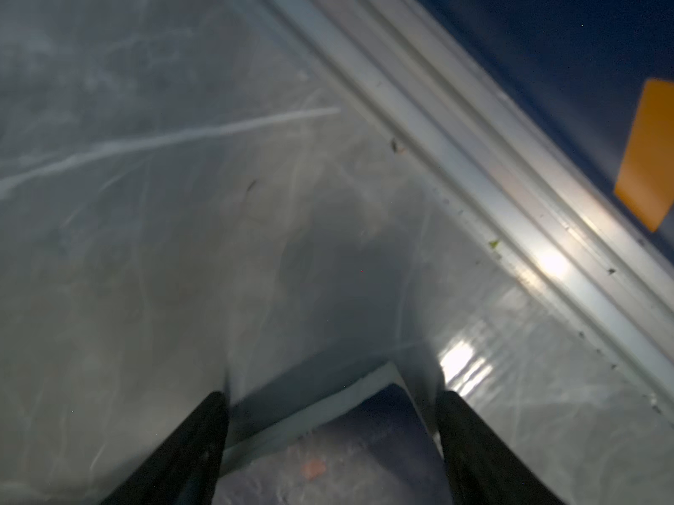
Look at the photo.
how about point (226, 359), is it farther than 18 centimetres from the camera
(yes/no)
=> No
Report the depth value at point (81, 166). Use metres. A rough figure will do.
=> Around 0.09 metres
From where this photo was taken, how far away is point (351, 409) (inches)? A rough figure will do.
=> Around 3 inches
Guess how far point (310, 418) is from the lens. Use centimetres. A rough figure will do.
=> Around 9 centimetres
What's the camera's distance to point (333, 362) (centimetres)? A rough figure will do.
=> Around 10 centimetres
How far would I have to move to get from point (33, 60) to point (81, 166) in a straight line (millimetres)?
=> Around 34 millimetres
